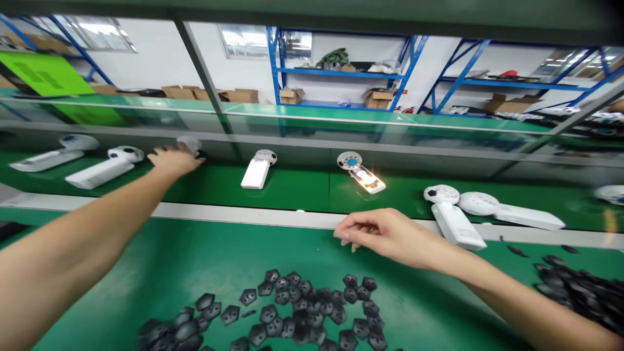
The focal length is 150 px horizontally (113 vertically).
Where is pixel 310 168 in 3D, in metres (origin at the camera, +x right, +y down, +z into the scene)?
(-0.019, -0.017, 0.466)

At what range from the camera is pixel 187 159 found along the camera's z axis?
1.191 feet

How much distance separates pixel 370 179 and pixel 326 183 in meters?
0.113

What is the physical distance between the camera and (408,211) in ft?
1.210

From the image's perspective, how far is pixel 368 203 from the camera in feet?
1.219

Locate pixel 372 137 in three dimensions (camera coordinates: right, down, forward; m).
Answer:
(1.038, -0.881, 2.832)

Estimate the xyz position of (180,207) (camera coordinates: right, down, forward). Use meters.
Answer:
(-0.273, 0.092, 0.303)

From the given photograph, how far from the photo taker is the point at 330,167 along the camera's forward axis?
46.8 centimetres

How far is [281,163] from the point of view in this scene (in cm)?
49.9

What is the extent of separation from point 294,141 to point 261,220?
1.668 ft

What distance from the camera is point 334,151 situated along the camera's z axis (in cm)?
55.9

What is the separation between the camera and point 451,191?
1.077 ft

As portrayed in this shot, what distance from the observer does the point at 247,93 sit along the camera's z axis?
2.541 m

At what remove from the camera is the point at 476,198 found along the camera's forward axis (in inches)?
12.54

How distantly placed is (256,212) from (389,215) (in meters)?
0.242
